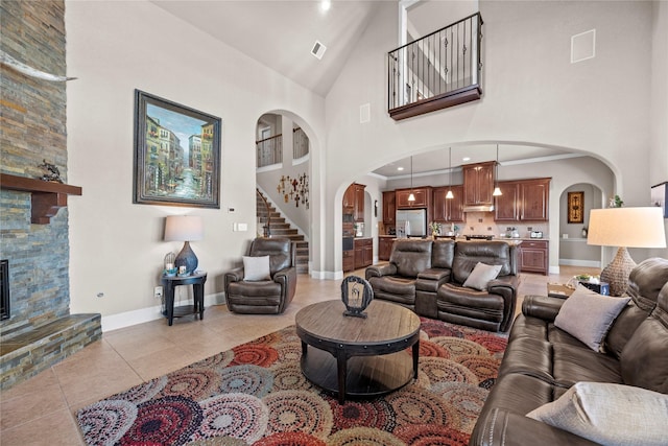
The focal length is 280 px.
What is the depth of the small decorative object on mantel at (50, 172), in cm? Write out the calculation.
Endpoints: (39, 178), (61, 178)
Real size ≈ 20.9 cm
Apparent size = 61 - 39 = 22 px
Distance from the camera = focal length * real size / apparent size = 280 * 20.9 / 22 = 266.0 cm
